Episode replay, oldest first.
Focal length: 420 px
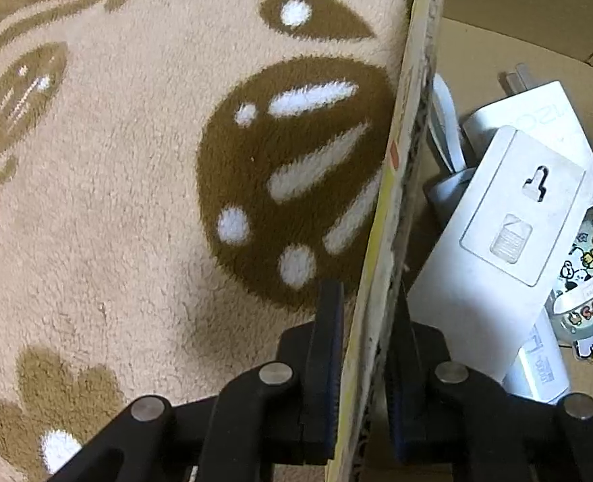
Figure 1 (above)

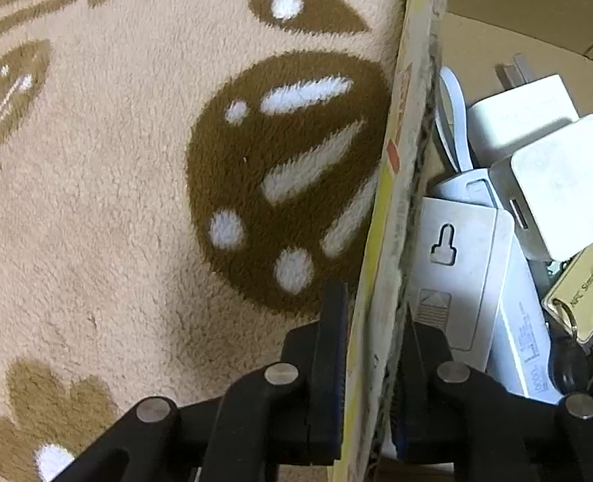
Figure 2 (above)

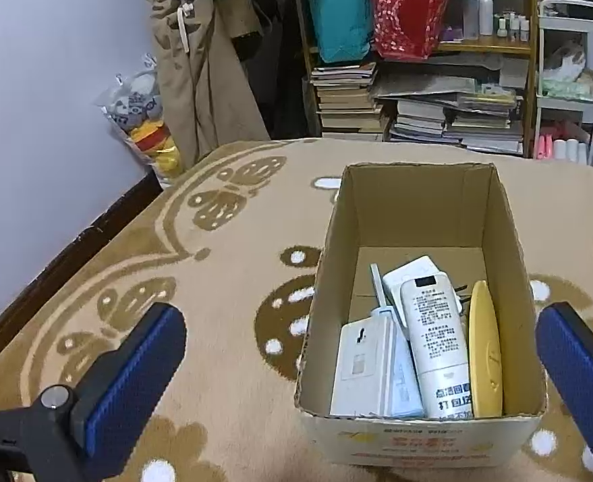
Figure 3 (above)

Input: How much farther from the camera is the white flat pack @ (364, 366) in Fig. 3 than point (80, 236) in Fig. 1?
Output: 123 millimetres.
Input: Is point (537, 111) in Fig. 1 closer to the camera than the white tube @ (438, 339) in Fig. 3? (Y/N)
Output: Y.
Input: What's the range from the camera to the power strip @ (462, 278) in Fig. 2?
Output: 143 millimetres.
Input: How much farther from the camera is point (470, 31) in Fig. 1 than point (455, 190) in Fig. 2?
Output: 39 millimetres.
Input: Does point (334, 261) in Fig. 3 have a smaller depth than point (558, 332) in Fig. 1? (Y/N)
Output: N.
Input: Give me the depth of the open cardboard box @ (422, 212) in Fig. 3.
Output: 409 millimetres.
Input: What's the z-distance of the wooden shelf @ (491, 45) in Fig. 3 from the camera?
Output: 982 millimetres.
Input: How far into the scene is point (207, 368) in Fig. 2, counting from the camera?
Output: 175 millimetres.
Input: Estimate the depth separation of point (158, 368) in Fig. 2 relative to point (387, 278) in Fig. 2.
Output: 93 millimetres.
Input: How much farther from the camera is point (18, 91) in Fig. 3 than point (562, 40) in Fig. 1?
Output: 785 millimetres.
